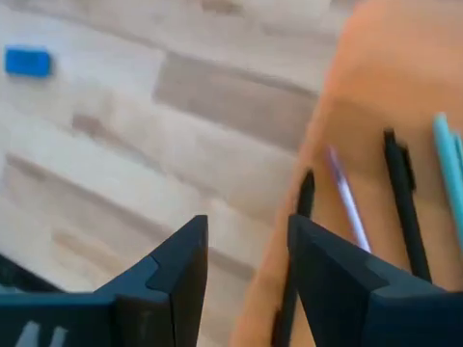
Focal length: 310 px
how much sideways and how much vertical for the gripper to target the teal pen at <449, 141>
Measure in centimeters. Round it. 13 right; 1 up
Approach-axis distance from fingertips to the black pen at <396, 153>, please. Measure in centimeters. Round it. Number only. 9
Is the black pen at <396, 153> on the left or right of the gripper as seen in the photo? right
